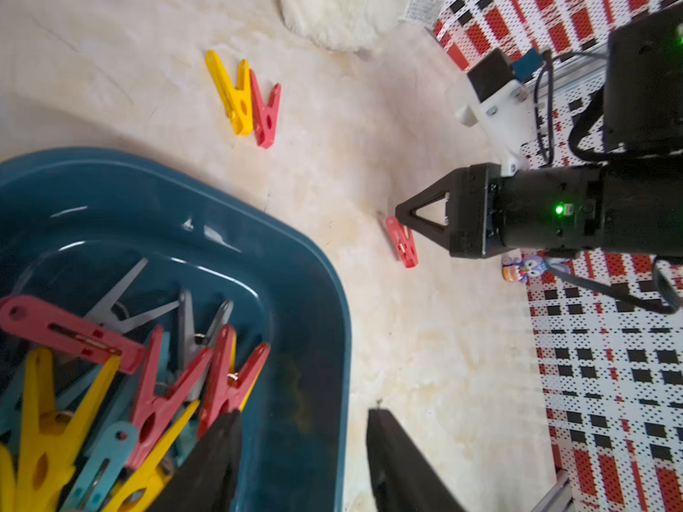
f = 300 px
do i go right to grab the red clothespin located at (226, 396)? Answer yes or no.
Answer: No.
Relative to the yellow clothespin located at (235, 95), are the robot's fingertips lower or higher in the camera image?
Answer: Lower.
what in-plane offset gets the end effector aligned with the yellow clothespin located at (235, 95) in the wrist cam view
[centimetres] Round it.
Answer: Left by 5 cm, then up by 9 cm.
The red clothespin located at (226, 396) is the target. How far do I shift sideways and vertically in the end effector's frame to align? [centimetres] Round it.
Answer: Left by 4 cm, then down by 4 cm.
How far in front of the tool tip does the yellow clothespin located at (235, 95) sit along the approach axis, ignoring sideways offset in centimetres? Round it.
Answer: ~17 cm.
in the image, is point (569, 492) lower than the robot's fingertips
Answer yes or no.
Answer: Yes.
